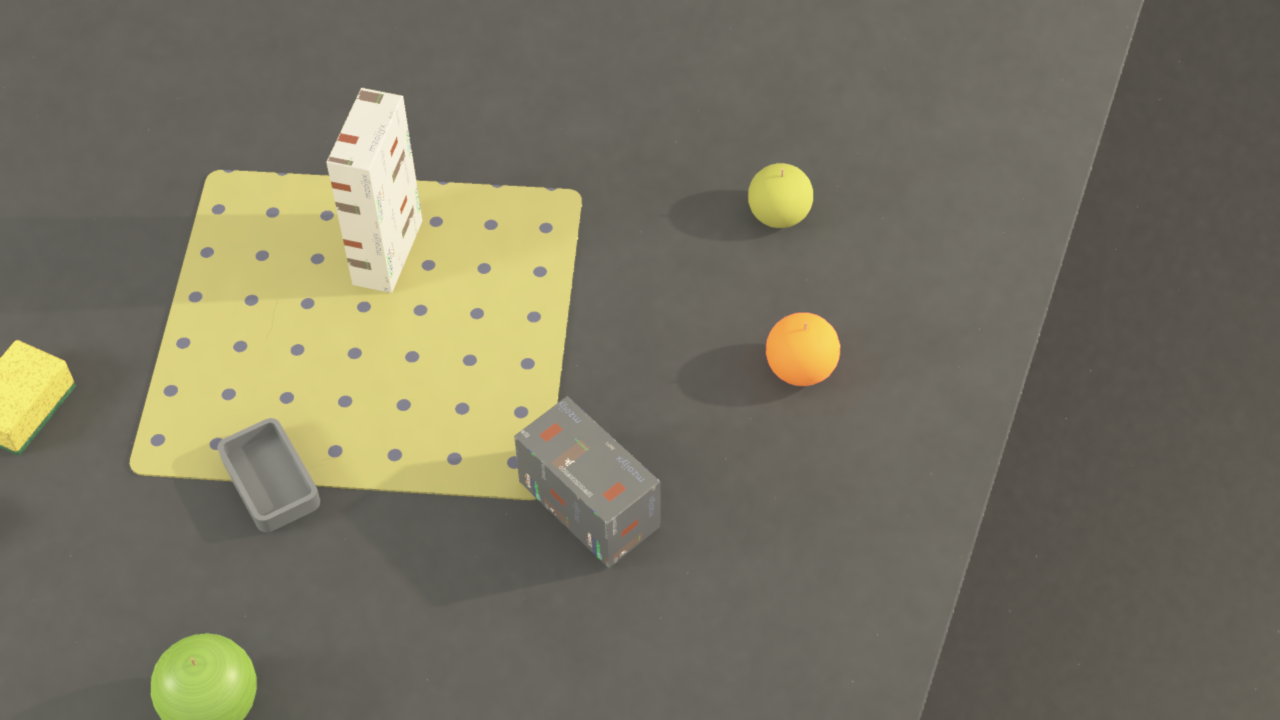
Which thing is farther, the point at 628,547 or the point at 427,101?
the point at 427,101

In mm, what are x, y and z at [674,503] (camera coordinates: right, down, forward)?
(30, 126, 1673)

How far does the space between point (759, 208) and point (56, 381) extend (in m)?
0.666

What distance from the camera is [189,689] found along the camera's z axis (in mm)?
1494

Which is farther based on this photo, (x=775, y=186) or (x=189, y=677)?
(x=775, y=186)

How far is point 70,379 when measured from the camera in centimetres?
173.4

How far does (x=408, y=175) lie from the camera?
1777 millimetres

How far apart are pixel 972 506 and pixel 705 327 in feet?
0.987

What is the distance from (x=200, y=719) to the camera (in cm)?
149.9

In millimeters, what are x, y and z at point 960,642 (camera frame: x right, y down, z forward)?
(422, 372, 2515)

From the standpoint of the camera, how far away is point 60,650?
1.595 meters

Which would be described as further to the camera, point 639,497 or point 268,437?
point 268,437

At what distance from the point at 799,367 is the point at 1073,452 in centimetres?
109.4

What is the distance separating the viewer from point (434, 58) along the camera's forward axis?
1.982 metres

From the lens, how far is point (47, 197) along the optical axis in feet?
6.158

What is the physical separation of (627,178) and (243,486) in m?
0.496

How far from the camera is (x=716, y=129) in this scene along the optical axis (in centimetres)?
192.4

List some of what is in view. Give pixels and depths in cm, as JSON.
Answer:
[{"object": "box", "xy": [375, 189], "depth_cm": 168.7}]
